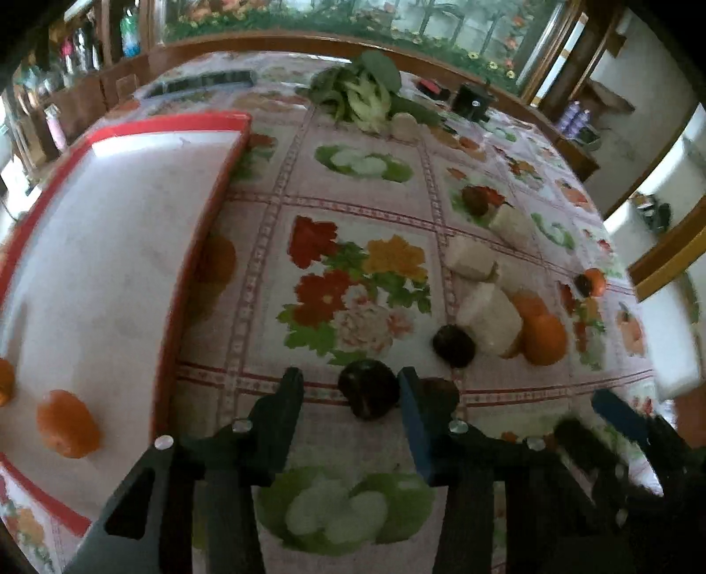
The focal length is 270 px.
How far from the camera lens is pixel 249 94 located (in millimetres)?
247

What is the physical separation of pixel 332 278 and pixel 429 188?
0.130m

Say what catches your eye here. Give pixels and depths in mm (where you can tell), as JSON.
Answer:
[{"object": "orange", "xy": [66, 423]}, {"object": "red-rimmed tray", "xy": [194, 247], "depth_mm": 114}, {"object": "dark round fruit", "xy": [369, 389], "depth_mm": 112}]

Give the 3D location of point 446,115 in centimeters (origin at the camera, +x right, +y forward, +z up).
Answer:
(15.1, 32.5, 29.1)

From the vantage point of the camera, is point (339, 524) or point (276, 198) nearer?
point (339, 524)

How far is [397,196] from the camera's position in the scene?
197mm

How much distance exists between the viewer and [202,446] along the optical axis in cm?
6.6

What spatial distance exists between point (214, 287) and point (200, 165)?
115 millimetres

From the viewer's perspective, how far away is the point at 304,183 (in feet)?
0.601

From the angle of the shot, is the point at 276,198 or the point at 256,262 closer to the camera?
the point at 256,262

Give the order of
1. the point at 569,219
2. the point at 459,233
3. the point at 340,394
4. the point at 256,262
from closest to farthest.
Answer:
1. the point at 340,394
2. the point at 256,262
3. the point at 459,233
4. the point at 569,219

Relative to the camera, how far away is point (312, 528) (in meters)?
0.093

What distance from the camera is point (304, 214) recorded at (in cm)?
17.0

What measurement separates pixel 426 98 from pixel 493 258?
37.2cm

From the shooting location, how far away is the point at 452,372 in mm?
143

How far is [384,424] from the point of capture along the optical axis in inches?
4.87

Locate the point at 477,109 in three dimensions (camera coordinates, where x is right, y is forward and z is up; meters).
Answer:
(0.212, 0.325, 0.322)

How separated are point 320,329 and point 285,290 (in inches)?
1.14
